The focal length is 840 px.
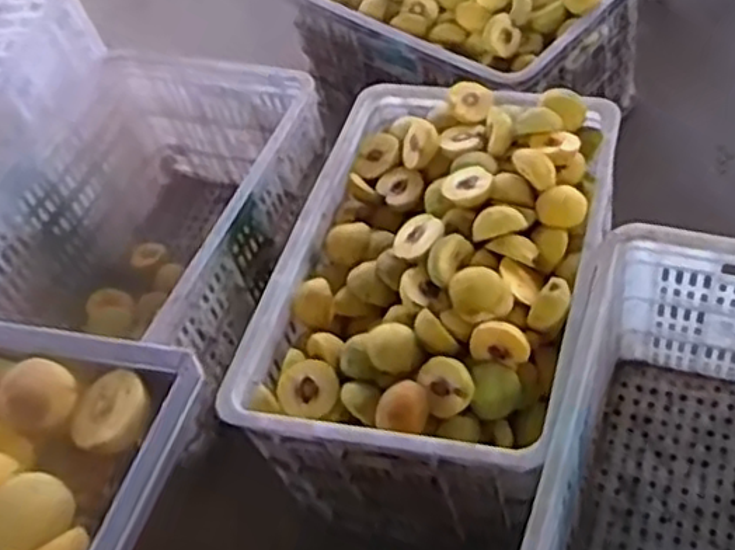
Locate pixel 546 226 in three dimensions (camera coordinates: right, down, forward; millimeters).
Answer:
(208, -56, 941)

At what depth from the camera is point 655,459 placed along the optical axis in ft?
3.27

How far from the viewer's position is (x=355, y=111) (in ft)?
3.73

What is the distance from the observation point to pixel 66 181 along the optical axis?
1.26 meters

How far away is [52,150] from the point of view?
4.051ft

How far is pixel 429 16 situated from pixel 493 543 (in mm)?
755

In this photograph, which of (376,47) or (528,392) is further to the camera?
(376,47)

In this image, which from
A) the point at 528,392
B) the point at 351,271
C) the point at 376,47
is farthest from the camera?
the point at 376,47

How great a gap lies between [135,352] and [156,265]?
0.53 meters

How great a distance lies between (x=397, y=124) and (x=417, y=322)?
12.77 inches

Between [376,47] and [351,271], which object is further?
[376,47]

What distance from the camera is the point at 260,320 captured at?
95.0 cm

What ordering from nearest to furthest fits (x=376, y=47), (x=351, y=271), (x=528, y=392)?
(x=528, y=392), (x=351, y=271), (x=376, y=47)

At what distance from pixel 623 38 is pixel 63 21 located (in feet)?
2.91

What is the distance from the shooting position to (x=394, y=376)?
0.87 metres

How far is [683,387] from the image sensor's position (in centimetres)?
104.0

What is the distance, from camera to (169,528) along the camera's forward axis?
109.7 centimetres

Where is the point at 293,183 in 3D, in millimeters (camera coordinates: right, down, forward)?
(-94, -128, 1198)

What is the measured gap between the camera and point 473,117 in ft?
3.47

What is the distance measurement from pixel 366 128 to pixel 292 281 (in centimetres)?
26.0

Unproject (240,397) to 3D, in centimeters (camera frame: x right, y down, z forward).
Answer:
(-12.4, 12.6, 90.2)

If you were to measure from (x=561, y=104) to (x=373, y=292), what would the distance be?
0.35m
